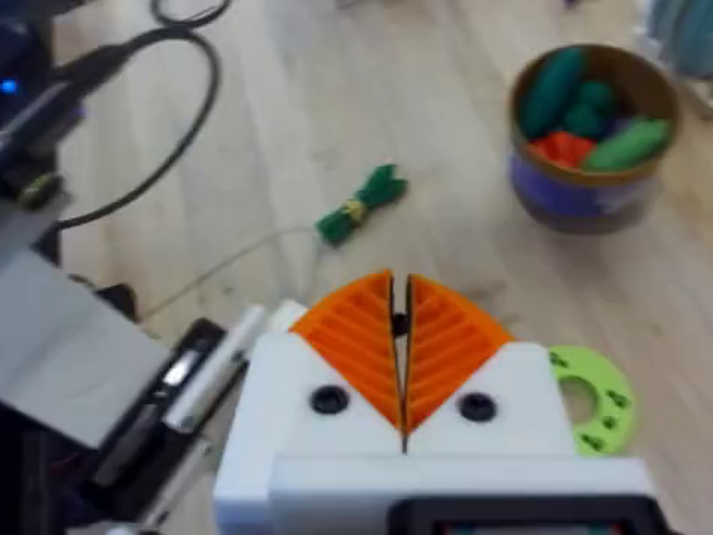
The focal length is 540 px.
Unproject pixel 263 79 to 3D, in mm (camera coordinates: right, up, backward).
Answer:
(-106, 216, -628)

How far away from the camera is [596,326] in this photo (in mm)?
450

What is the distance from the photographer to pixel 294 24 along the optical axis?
0.661 meters

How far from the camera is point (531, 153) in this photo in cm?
42.3

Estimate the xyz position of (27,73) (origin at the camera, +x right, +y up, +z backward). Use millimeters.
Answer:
(-398, 236, -682)

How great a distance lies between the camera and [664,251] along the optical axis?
0.469 meters

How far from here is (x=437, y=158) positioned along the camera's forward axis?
1.794 feet

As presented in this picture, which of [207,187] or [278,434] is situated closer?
[278,434]

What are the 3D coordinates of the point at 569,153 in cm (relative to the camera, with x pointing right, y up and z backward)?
(18.1, 9.7, -45.1)

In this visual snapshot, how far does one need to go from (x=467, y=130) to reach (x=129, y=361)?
41.1cm

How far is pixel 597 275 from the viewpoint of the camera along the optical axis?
0.469m

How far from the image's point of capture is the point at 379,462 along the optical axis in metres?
0.114

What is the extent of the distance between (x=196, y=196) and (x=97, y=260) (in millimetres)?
114

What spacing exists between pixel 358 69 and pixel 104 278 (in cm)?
34.8

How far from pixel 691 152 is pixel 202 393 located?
498mm

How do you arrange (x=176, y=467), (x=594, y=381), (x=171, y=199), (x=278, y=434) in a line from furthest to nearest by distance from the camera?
(x=171, y=199), (x=594, y=381), (x=176, y=467), (x=278, y=434)

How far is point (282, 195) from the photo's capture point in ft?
1.819

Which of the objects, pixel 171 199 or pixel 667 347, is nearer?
pixel 667 347

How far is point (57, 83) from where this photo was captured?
23.2cm

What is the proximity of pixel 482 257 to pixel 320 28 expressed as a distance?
358mm

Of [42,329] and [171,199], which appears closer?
[42,329]

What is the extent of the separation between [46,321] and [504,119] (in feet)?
1.516

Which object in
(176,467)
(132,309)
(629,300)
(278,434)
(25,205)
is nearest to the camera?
(278,434)
